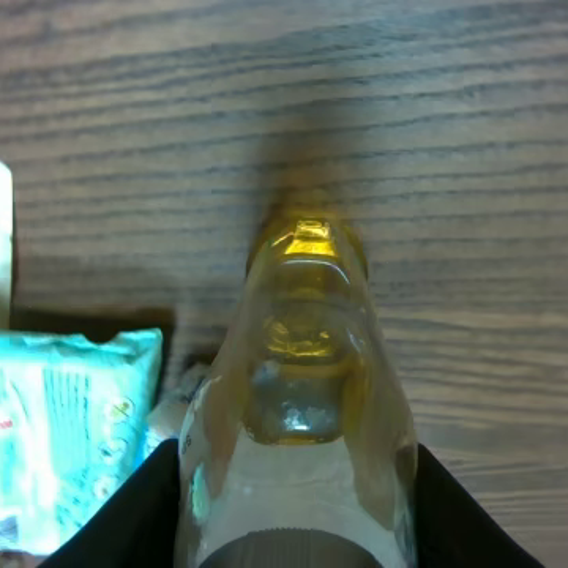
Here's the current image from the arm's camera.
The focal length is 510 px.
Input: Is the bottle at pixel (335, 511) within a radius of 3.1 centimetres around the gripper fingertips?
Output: Yes.
